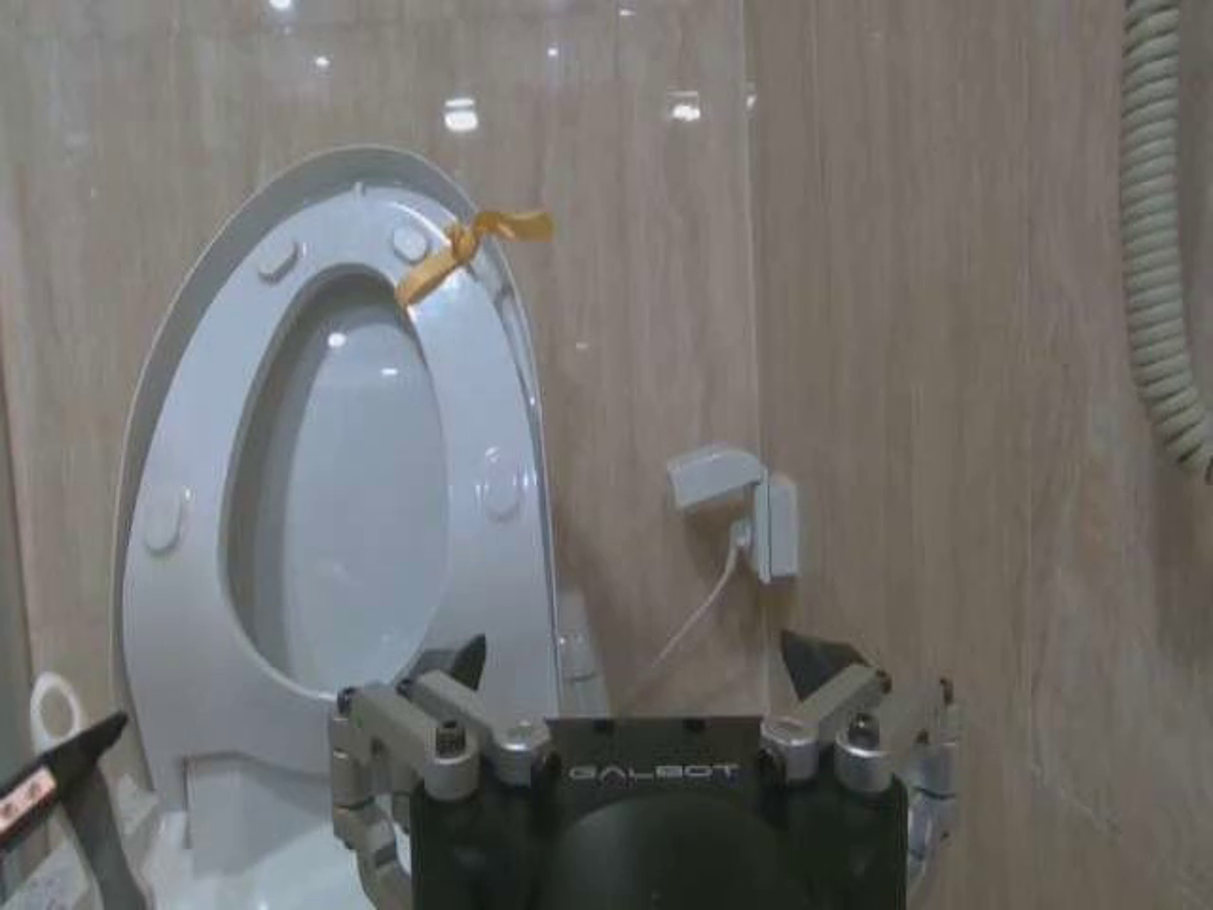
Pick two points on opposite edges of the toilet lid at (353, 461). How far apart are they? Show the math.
Real size: about 37.8 cm
Opposite edges: (124, 482), (541, 444)
Apparent size = sqrt((541 - 124)^2 + (482 - 444)^2) = 419 px
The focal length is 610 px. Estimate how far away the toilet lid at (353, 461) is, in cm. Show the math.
Depth = focal length * real size / apparent size = 610 * 37.8 / 419 = 55.0 cm
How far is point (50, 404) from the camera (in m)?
0.825
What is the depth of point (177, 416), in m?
0.549
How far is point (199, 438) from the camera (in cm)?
54.2
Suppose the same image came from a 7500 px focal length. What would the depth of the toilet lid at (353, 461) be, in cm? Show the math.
Depth = focal length * real size / apparent size = 7500 * 37.8 / 419 = 676.6 cm
